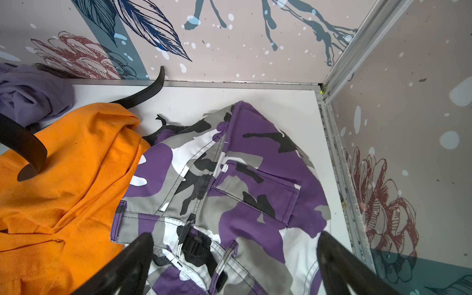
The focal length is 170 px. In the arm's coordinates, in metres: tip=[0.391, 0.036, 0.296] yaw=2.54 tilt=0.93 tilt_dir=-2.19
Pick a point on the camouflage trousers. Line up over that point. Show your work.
Camouflage trousers: pixel (255, 178)
Where the gripper would land: (232, 236)
Offset right in the picture ≈ 0.037 m
Offset up in the picture ≈ 0.082 m
Picture right, in the arm's axes = (cos(yaw), sin(yaw)) = (cos(2.54), sin(2.54)) = (-0.824, 0.566)
Picture up, in the arm's axes = (-sin(yaw), cos(yaw)) = (-0.566, -0.824)
Move = offset right · picture right + offset up · picture up = 0.037 · (-0.824, 0.566) + 0.082 · (-0.566, -0.824) = (-0.077, -0.047) m
Target = tip + move = (0.391, 0.036) + (-0.077, -0.047) = (0.314, -0.011) m
Distance to move = √((-0.077)² + (-0.047)²) = 0.090 m
Lined up to begin with (within 0.02 m)? 0.090 ≥ 0.02, so no
